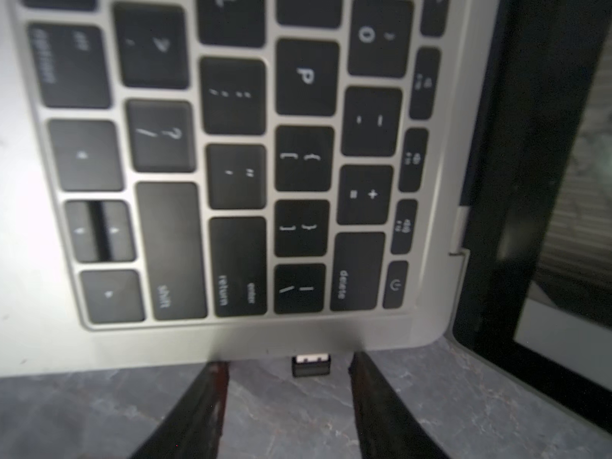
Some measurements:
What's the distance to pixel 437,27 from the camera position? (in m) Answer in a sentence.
The distance from the camera to pixel 437,27 is 0.066 m.
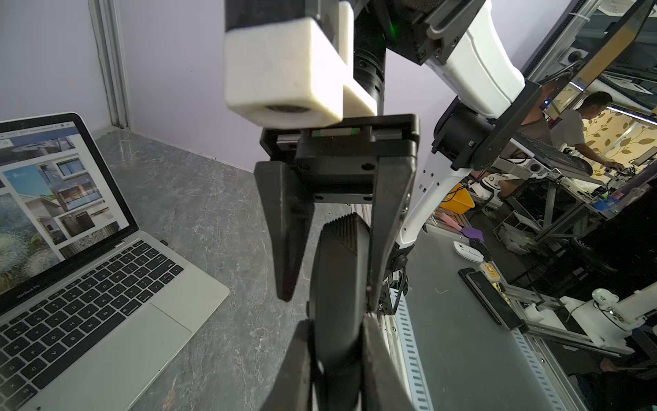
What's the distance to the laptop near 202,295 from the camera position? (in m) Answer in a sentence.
The distance from the camera to the laptop near 202,295 is 0.410 m.
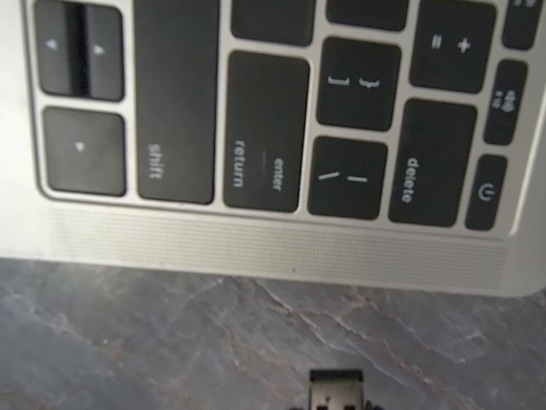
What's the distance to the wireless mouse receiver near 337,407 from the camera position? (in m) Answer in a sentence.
The distance from the camera to the wireless mouse receiver near 337,407 is 0.089 m.
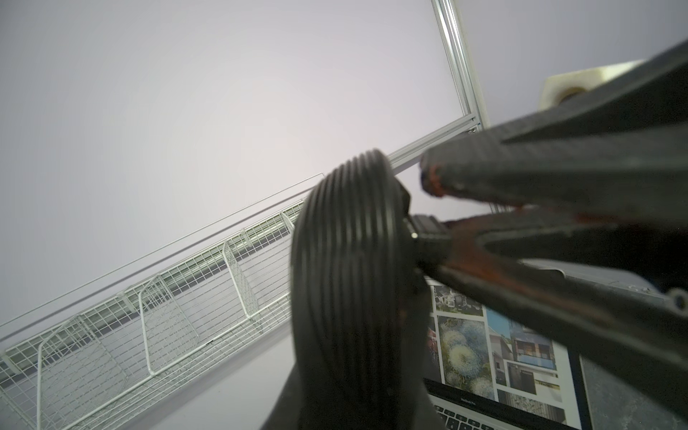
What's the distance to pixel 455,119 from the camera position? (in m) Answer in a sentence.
The distance from the camera to pixel 455,119 is 0.660 m.
